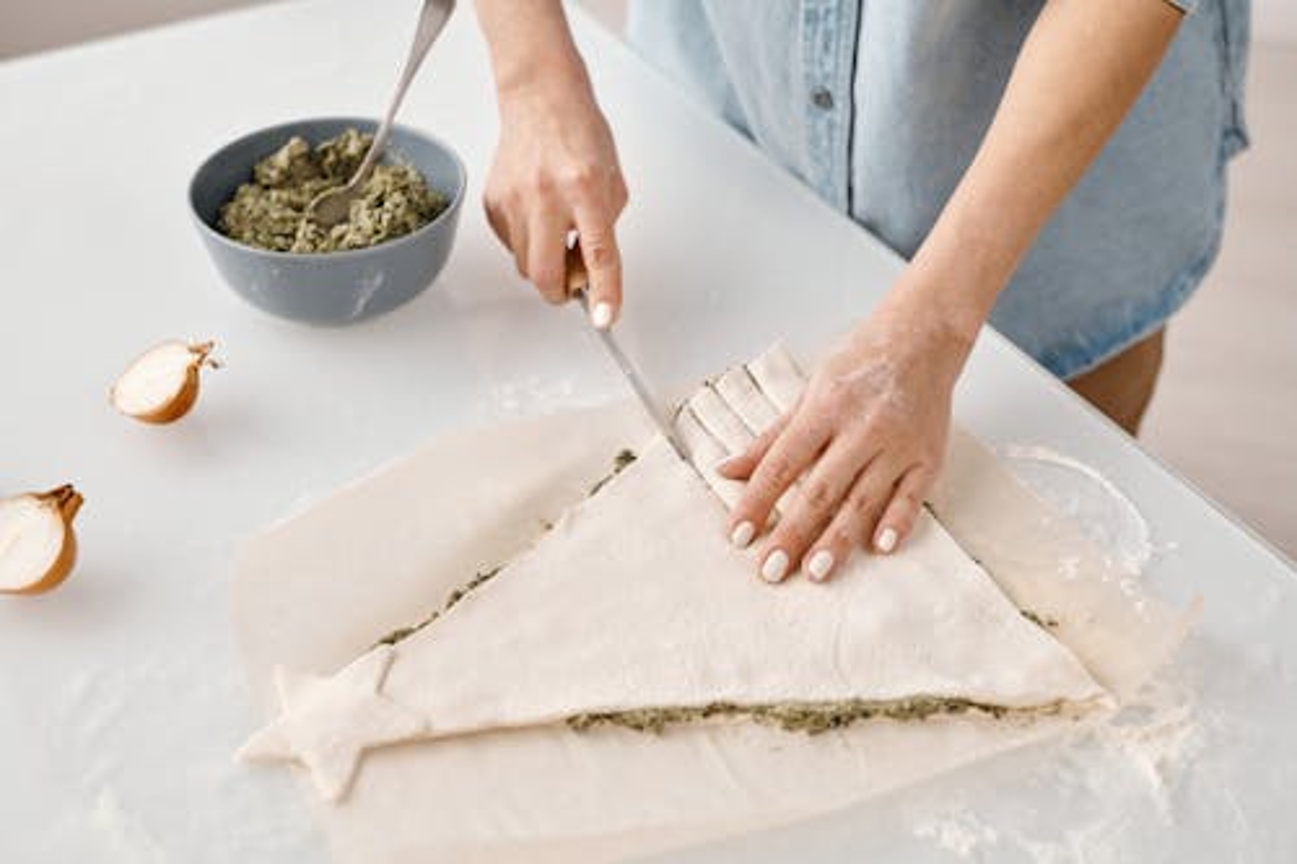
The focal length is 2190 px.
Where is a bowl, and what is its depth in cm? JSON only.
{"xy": [328, 271], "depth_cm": 118.5}
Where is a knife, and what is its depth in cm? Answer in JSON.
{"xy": [621, 354], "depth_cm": 117.9}
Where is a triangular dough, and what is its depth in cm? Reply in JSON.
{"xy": [712, 608], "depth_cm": 105.7}
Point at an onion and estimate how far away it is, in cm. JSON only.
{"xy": [162, 382], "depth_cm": 117.3}
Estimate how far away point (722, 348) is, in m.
1.216
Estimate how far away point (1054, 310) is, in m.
1.333
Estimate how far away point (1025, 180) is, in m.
1.121
